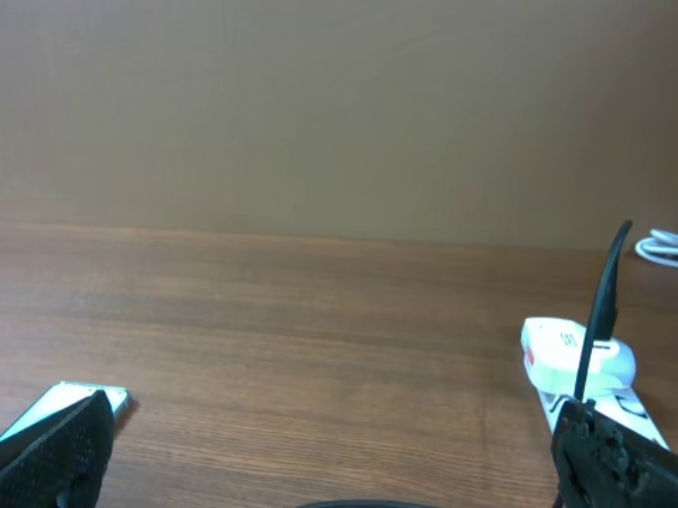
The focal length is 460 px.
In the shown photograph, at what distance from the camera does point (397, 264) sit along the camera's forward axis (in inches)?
22.72

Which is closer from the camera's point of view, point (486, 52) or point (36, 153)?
point (486, 52)

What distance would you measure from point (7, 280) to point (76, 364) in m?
0.223

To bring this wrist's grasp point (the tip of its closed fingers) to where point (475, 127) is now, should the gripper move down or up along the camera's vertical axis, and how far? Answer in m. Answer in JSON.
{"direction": "up", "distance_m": 0.191}

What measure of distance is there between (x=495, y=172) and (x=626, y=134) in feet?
0.512

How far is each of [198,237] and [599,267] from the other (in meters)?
0.532

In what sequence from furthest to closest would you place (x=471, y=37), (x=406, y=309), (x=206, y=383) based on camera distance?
(x=471, y=37) → (x=406, y=309) → (x=206, y=383)

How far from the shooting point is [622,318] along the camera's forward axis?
0.469 meters

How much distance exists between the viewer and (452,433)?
0.333m

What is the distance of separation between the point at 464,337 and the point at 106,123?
1.759ft

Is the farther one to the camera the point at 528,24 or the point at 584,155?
the point at 584,155

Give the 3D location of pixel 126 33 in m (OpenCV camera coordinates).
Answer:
(-0.264, -0.275, 0.562)

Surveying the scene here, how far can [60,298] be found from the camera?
498mm

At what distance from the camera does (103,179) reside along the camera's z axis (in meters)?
0.654

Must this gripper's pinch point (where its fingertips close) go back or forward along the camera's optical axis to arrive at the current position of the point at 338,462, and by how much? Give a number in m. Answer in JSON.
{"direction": "forward", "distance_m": 0.214}

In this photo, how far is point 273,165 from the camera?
0.615 m

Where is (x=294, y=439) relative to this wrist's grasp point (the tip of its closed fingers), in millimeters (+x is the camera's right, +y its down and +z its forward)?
(-31, 98, 231)

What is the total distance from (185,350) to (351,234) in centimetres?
30.1

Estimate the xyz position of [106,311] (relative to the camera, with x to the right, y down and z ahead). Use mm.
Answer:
(-243, 60, 475)

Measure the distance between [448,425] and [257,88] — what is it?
0.449 m

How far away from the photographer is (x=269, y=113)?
586 mm

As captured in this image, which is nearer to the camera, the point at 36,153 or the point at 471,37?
the point at 471,37

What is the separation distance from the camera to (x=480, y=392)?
14.60 inches

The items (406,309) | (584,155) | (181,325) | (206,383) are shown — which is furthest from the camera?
(584,155)

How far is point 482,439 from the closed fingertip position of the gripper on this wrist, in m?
0.273

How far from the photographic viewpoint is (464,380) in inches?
15.14

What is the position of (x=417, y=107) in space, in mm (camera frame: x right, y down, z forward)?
(96, -180, 563)
